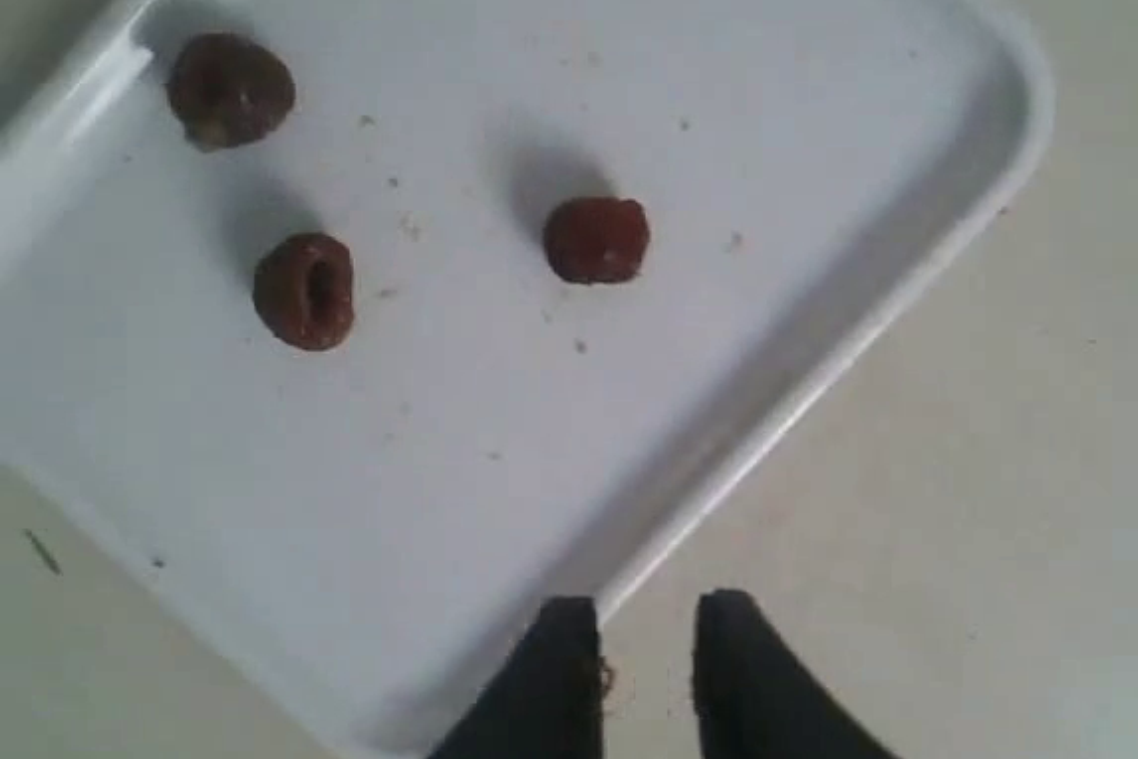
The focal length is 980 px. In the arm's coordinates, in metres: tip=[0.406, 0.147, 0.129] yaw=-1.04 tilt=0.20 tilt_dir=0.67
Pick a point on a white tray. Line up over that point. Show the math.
White tray: pixel (360, 513)
Going straight down, the gripper lands at: (644, 435)
Error right in the picture: about -0.076 m
Error up in the picture: about -0.023 m
Picture right, in the arm's axes = (cos(yaw), sin(yaw)) = (cos(-1.04), sin(-1.04)) = (0.506, -0.862)
Picture up, in the arm's axes = (-sin(yaw), cos(yaw)) = (0.862, 0.506)
Move = error right * picture right + error up * picture up = -0.076 * (0.506, -0.862) + (-0.023) * (0.862, 0.506) = (-0.058, 0.054) m
Target = tip + move = (0.406, 0.147) + (-0.058, 0.054) = (0.348, 0.201) m
Length of the move = sqrt((-0.058)^2 + 0.054^2) = 0.079 m
Lined up before the move (within 0.02 m)? 0.079 >= 0.02, so no
